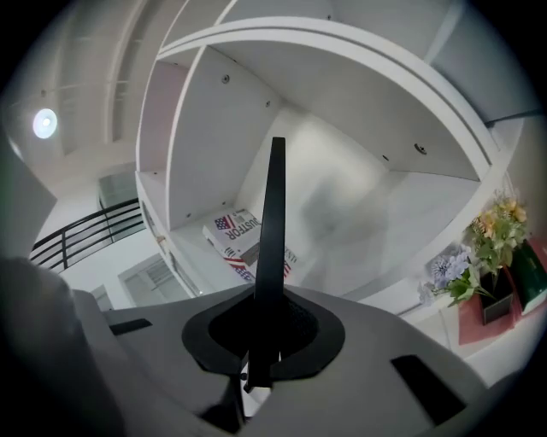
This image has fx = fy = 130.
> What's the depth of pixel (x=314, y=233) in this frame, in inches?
14.5 inches
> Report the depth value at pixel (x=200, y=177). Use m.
0.271 metres
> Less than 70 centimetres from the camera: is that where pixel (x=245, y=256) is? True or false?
True
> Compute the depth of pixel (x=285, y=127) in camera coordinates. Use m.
0.306 metres
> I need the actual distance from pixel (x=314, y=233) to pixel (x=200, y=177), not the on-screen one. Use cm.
33.7 centimetres
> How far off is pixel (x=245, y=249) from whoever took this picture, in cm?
34.2 centimetres
